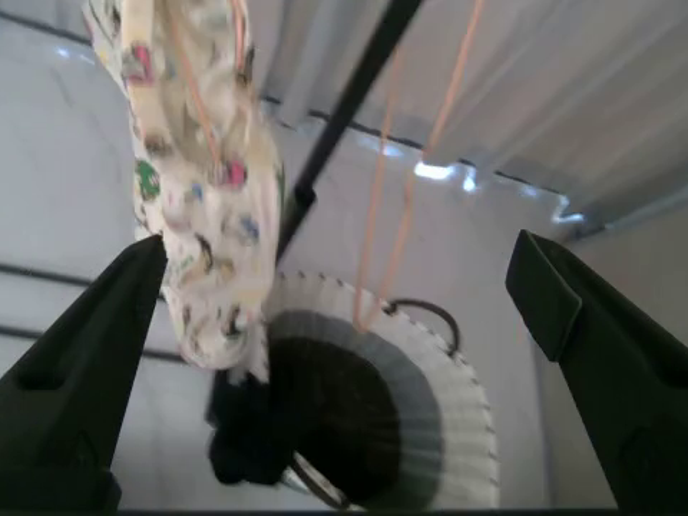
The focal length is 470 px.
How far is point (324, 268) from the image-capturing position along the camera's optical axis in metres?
1.309

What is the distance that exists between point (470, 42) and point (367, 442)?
1.030 metres

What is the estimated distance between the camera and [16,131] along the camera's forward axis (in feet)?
3.687

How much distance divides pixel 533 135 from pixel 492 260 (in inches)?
15.63

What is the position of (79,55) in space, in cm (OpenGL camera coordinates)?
(-76.1, 58.5, -125.5)

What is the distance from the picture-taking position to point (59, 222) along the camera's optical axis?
1.087 m

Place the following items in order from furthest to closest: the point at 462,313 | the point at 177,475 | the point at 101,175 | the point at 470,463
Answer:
the point at 462,313, the point at 101,175, the point at 177,475, the point at 470,463

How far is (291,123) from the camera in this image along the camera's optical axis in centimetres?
140.2

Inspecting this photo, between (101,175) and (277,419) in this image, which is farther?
(101,175)

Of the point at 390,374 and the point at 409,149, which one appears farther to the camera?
the point at 409,149

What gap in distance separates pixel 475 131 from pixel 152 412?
1.198m

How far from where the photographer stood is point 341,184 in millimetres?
1428

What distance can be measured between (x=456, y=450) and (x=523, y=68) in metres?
0.949

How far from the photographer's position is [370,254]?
138.1 cm

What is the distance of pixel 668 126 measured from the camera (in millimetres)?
1401

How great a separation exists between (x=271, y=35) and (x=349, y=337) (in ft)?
2.640

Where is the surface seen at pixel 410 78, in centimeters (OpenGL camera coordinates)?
(18.7, 51.5, -133.9)

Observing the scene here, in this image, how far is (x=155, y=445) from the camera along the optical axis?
99.5 cm

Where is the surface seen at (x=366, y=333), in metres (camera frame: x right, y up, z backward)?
(0.043, -0.153, -0.955)

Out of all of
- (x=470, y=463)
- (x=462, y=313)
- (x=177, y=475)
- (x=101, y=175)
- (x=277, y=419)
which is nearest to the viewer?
(x=277, y=419)

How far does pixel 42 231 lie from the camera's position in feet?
3.497

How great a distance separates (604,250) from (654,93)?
1.432ft

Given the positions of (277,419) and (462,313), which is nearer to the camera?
(277,419)
